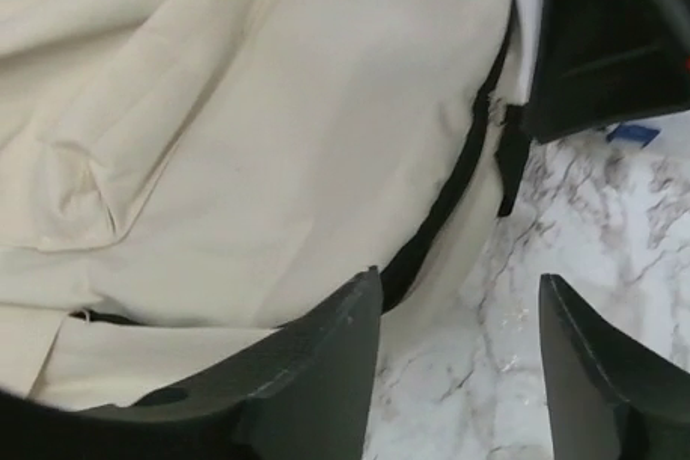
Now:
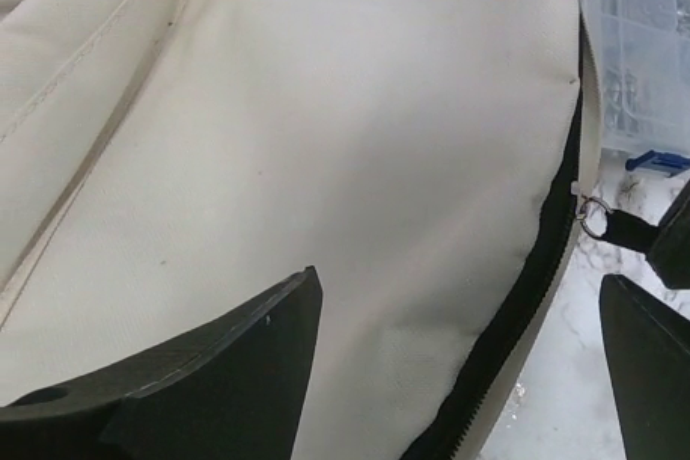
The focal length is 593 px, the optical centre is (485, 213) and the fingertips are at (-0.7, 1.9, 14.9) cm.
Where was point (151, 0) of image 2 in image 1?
[229, 17]
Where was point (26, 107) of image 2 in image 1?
[154, 78]
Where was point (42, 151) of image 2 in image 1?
[164, 106]
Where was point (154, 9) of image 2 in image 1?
[231, 23]
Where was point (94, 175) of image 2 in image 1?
[195, 123]
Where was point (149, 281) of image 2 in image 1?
[230, 180]
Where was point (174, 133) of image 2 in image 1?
[248, 100]
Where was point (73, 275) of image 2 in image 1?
[184, 183]
